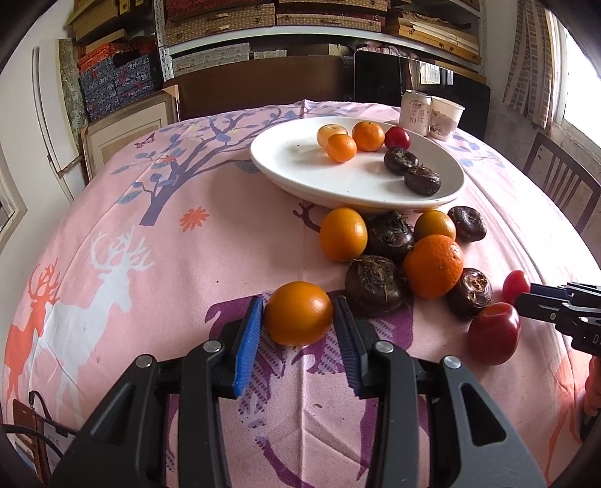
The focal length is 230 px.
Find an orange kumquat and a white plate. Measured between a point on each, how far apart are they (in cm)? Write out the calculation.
Orange kumquat: at (298, 313), depth ≈ 11.0 cm
White plate: at (285, 165), depth ≈ 25.9 cm
Offset in the image plane ≈ 12.9 cm
Depth offset = 25.9 - 11.0 = 14.9 cm
Total distance = √(offset in the image plane² + depth offset²) = √(12.9² + 14.9²) = 19.7 cm
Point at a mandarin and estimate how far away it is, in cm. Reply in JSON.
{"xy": [432, 265], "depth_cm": 12.3}
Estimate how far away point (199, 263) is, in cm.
17.3
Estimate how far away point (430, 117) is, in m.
0.346
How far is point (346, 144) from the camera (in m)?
0.243
